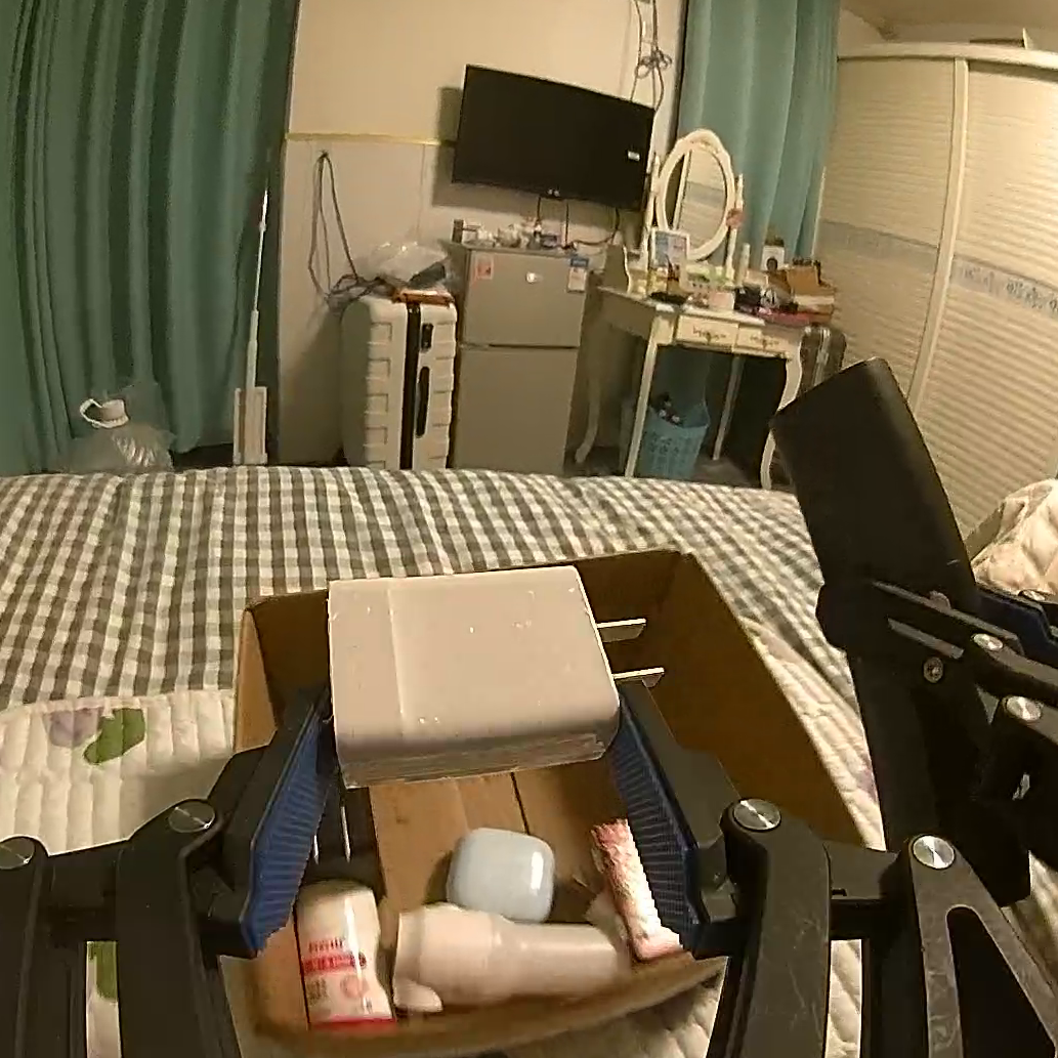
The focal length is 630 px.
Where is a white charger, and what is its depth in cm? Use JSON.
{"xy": [470, 670], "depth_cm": 11.0}
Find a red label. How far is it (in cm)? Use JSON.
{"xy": [342, 957], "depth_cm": 20.8}
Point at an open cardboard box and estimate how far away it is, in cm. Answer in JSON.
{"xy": [742, 654], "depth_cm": 26.6}
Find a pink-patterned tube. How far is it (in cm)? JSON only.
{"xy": [629, 890], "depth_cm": 23.3}
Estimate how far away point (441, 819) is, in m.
0.295
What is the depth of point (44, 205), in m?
1.517
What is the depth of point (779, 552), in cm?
52.6
